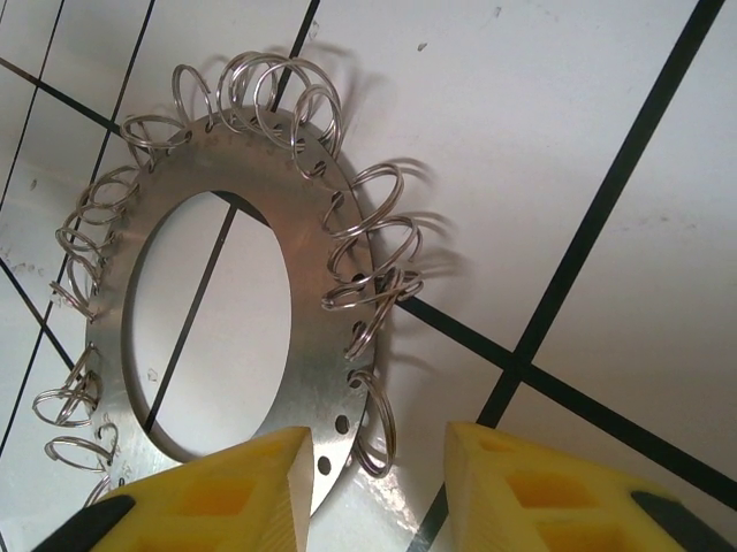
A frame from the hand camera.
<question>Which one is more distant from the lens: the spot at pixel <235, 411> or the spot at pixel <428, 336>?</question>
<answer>spot at pixel <235, 411></answer>
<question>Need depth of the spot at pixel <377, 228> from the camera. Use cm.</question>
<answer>11.2</answer>
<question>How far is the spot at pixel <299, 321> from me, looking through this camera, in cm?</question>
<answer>12.1</answer>
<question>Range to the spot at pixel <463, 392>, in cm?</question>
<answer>9.6</answer>
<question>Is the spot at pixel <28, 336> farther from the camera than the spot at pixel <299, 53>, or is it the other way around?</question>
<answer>spot at pixel <28, 336></answer>
